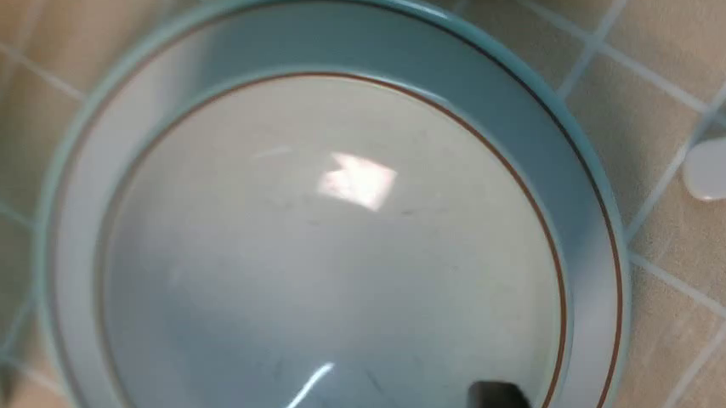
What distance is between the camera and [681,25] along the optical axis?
0.22m

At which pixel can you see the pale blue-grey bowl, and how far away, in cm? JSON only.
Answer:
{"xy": [329, 292], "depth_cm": 23.3}

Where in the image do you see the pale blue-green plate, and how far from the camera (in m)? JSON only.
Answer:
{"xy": [579, 181], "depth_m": 0.210}

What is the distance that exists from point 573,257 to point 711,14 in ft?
0.25

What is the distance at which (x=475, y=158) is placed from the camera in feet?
0.72

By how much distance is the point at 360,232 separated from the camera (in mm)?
230

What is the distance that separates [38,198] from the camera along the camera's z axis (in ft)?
0.80

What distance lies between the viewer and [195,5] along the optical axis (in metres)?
0.23

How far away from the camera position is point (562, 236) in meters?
0.21

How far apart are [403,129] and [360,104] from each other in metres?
0.01

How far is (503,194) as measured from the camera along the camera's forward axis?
0.717 feet

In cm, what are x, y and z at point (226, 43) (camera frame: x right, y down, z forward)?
(-3.9, -4.5, 21.9)

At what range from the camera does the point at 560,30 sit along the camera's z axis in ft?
0.73

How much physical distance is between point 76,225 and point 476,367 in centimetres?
12.7

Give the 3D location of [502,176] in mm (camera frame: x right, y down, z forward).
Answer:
(39, -8, 217)

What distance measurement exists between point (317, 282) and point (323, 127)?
0.154 ft
